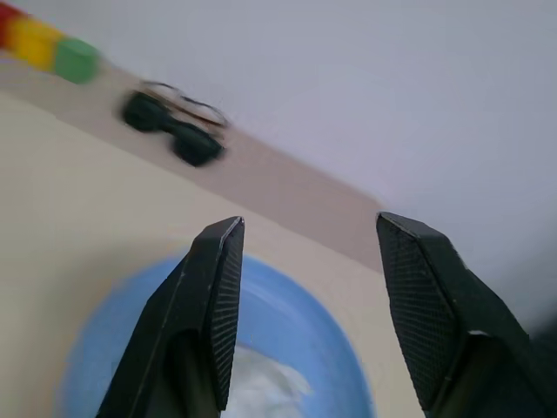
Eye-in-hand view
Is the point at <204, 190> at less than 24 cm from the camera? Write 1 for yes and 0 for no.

0

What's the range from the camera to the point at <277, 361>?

About 24.8 cm

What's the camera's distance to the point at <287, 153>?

About 61.0 cm

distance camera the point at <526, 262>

About 81.9 cm

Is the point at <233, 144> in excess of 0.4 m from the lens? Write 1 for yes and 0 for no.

1

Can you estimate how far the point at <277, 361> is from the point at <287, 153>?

About 41.7 cm

